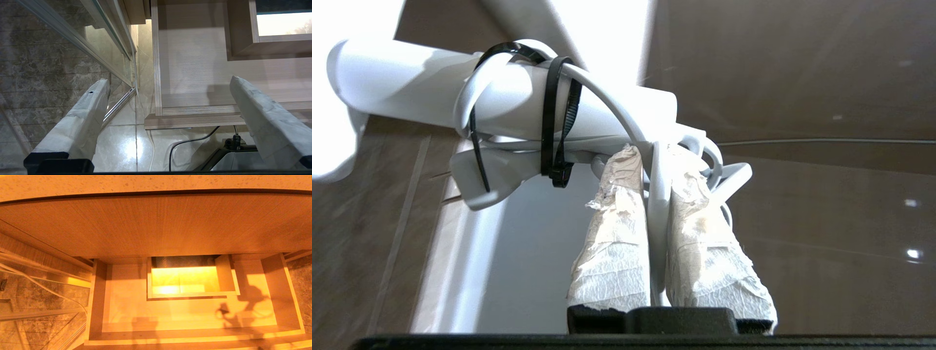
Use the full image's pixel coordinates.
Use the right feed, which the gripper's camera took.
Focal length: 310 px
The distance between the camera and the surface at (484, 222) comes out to 0.495 meters.
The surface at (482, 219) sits 0.491 meters from the camera.
